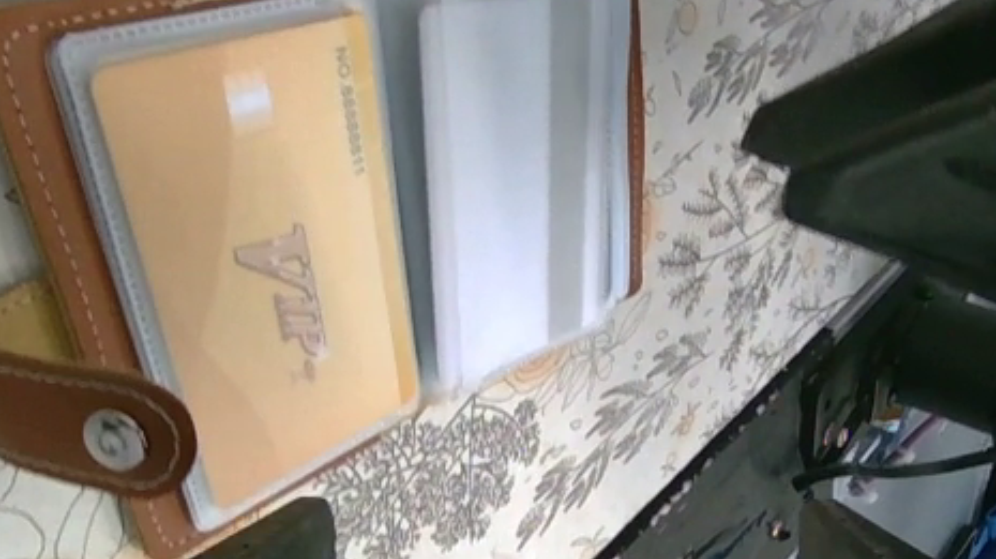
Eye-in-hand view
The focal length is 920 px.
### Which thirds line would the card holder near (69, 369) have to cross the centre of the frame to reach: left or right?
right

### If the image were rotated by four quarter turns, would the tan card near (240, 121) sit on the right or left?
left

